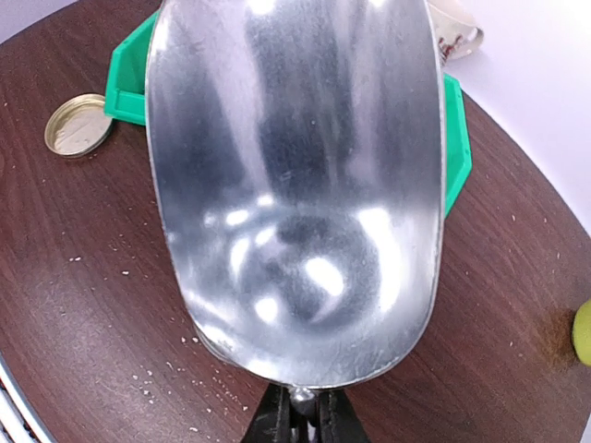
Input: What's the depth to the spot at (x=176, y=415)?
Output: approx. 0.201 meters
Input: What's the depth to the spot at (x=130, y=173)?
Output: approx. 0.273 meters
Input: What's the depth to the spot at (x=274, y=425)?
Output: approx. 0.063 meters
